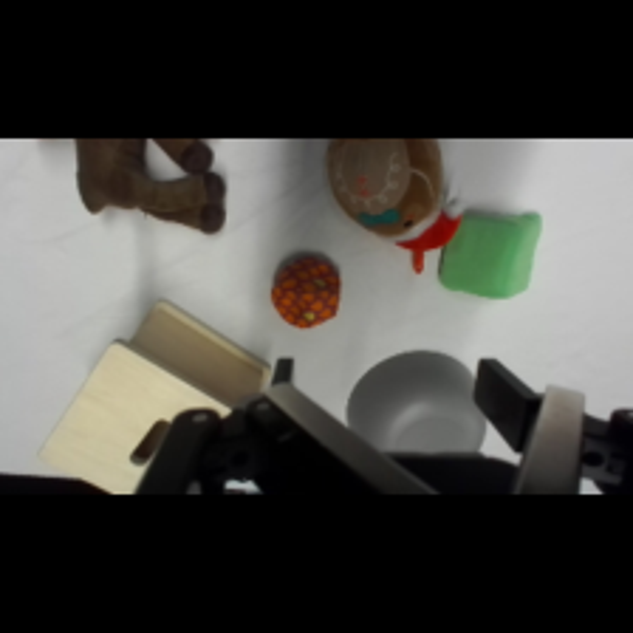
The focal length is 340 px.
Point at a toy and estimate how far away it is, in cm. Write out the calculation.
Position in the image: (306, 292)
Endpoints: (272, 292), (340, 292)
Apparent size = 340 - 272 = 68 px
Actual size: about 6.8 cm
Distance = focal length * actual size / apparent size = 340 * 6.8 / 68 = 34.0 cm
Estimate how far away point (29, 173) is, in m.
0.326
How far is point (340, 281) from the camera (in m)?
0.378
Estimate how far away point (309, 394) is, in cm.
43.3
